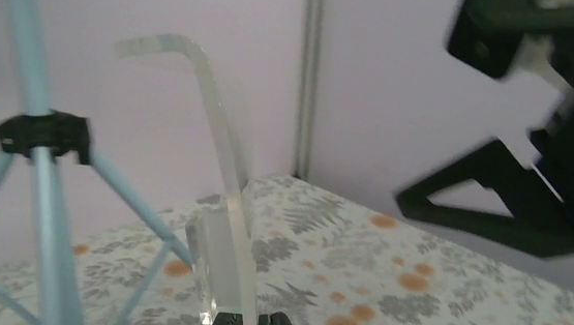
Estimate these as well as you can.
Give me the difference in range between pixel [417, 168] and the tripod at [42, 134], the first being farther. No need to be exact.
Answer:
Roughly 52 centimeters
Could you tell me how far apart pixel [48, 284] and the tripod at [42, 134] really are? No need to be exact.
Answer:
Roughly 10 centimeters
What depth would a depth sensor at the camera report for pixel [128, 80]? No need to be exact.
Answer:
Roughly 65 centimeters
